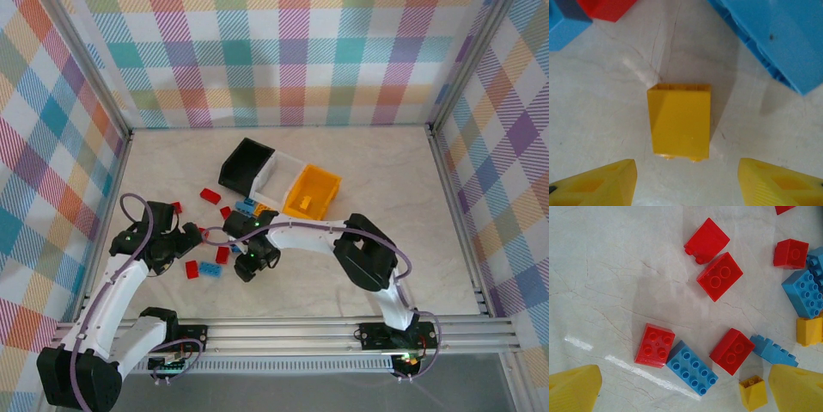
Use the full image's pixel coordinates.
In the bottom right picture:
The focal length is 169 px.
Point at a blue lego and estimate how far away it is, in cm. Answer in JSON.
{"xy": [692, 368], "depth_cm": 19.5}
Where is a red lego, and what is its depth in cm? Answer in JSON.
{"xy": [655, 345], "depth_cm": 17.9}
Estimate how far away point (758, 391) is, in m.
0.231
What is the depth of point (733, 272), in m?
0.191
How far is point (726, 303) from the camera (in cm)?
21.7
